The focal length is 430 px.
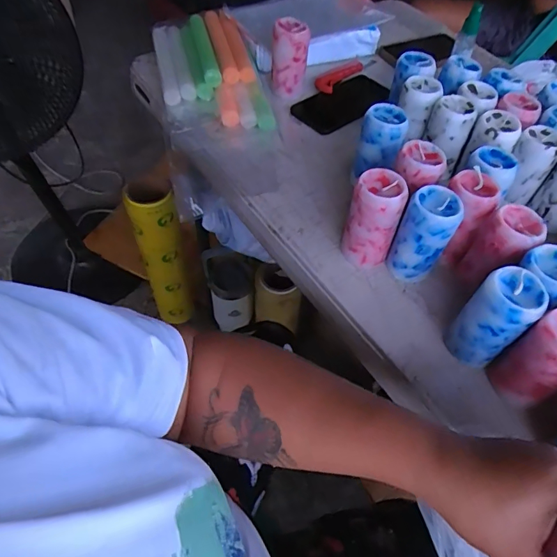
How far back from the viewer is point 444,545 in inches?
13.89

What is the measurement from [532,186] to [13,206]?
5.281ft

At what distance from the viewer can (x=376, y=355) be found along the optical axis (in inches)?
16.52

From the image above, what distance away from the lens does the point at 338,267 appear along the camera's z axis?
1.504 ft

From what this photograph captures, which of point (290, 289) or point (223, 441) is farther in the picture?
point (290, 289)

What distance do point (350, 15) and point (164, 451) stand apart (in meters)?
0.79

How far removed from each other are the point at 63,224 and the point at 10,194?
0.32 meters

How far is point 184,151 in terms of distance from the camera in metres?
0.55

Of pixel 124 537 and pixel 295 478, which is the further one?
pixel 295 478

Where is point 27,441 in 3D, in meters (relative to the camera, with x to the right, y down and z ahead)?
(-0.105, 0.069, 0.192)

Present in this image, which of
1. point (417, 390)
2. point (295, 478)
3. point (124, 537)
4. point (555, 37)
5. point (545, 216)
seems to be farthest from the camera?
point (555, 37)

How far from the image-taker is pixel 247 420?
30.6 centimetres

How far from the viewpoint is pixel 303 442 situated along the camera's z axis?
301 millimetres

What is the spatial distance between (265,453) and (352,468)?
2.46 inches

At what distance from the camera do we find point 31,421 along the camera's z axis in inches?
7.88

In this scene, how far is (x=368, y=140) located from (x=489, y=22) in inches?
44.61

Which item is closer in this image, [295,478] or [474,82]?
[474,82]

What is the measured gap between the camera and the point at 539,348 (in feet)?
1.06

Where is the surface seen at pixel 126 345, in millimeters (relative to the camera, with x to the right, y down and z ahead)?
(-91, 40, 270)

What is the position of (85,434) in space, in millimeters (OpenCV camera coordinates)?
(-91, 75, 216)

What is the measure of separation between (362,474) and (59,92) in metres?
0.95

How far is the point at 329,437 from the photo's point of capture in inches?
11.64

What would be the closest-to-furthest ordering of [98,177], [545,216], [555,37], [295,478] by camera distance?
[545,216] → [295,478] → [555,37] → [98,177]
